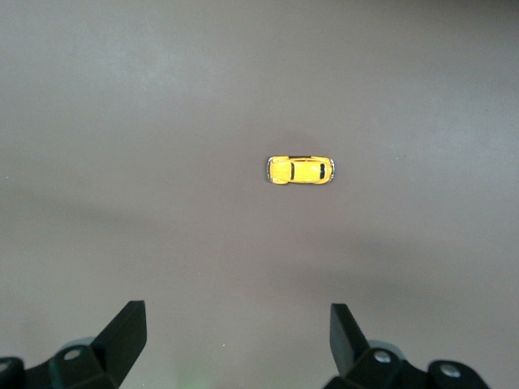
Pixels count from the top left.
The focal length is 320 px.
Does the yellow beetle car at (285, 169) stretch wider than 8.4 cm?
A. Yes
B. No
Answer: B.
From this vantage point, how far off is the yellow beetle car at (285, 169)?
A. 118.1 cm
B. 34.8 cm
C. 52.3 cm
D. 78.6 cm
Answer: C.
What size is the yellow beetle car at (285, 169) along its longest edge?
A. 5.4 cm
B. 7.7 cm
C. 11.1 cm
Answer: C.
